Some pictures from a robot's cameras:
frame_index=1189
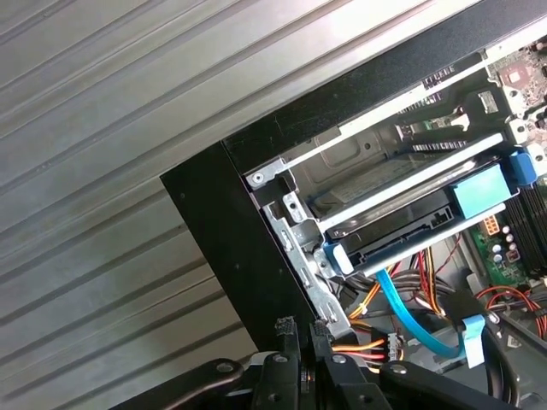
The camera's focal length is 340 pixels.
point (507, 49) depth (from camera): 157 mm
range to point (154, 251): 350 mm
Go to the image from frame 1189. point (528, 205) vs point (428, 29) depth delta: 163 mm
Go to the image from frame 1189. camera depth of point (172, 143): 332 mm
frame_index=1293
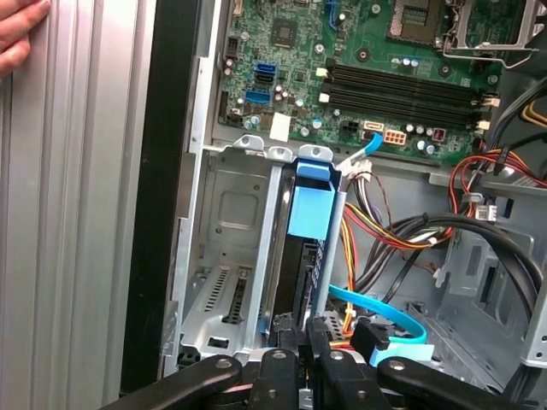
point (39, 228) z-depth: 346 mm
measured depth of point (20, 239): 347 mm
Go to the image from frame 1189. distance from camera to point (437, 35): 151 mm
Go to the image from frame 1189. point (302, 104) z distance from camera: 156 mm
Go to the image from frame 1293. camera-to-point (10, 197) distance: 339 mm
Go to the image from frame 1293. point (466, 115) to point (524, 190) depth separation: 58 mm
